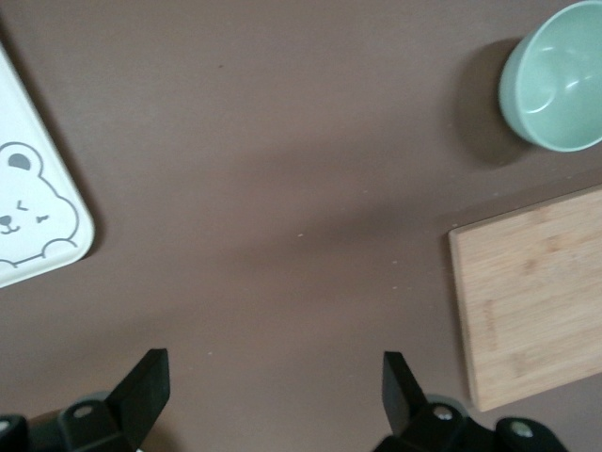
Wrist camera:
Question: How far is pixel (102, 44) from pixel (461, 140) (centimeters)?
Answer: 33.8 centimeters.

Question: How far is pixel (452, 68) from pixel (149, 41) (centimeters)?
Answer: 27.5 centimeters.

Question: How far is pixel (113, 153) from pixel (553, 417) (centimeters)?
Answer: 61.2 centimeters.

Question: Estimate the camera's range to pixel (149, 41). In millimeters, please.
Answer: 303 millimeters.

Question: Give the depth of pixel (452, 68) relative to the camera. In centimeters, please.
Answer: 34.4 centimeters.

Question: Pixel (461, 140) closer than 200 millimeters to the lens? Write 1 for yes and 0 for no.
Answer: 0

